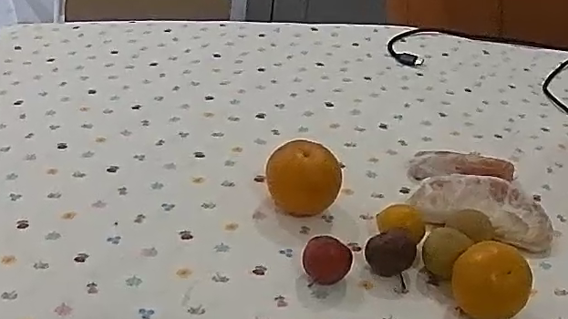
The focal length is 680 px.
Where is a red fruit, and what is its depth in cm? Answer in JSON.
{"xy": [325, 255], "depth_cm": 32.4}
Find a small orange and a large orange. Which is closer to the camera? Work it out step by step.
Small orange: at (491, 272), depth ≈ 30.8 cm
Large orange: at (304, 173), depth ≈ 36.2 cm
Compare the depths: 30.8 < 36.2
Answer: small orange
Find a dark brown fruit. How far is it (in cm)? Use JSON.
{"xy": [390, 252], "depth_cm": 33.6}
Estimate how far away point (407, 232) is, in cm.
35.0
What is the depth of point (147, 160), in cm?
41.2
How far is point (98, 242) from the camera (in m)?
0.340
